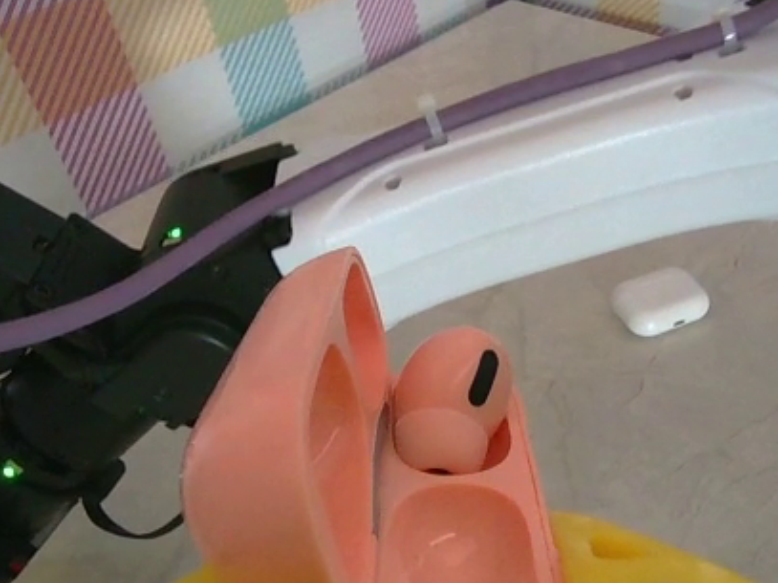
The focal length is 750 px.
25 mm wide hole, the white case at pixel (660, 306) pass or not no
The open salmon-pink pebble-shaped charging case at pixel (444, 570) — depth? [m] 0.079 m
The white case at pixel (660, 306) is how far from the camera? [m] 0.484 m
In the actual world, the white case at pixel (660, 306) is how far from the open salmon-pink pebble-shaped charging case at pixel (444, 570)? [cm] 42.7 cm
